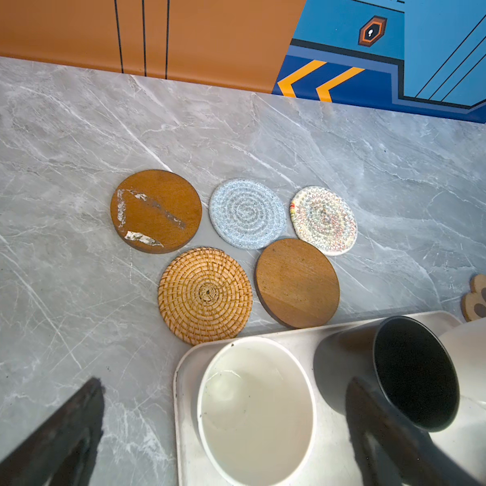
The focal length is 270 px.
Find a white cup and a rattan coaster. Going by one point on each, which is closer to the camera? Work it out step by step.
White cup: pixel (256, 412), depth ≈ 26.0 cm
Rattan coaster: pixel (205, 289), depth ≈ 31.1 cm
Compare the depths: 26.0 < 31.1
Closer to the camera: white cup
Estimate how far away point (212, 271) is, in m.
0.324
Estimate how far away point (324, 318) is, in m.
0.324
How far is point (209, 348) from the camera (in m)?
0.283
